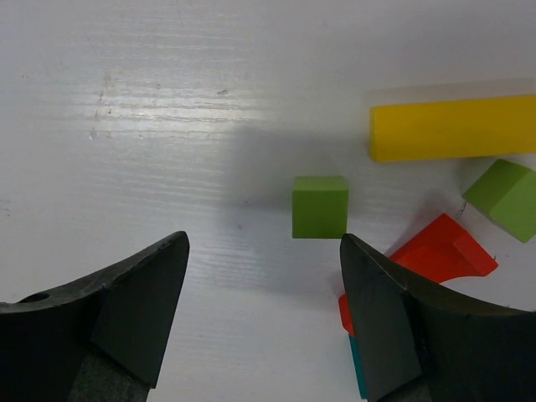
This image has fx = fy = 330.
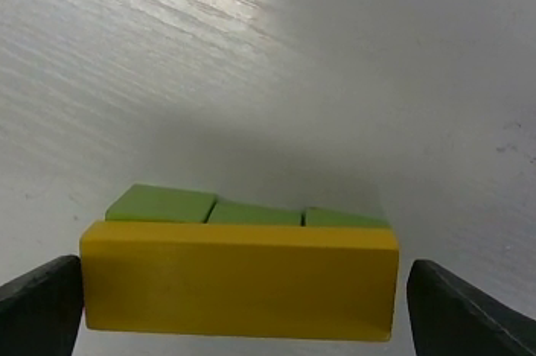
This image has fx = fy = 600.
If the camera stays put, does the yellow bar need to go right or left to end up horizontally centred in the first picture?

Left.

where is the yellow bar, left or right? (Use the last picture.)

Left.

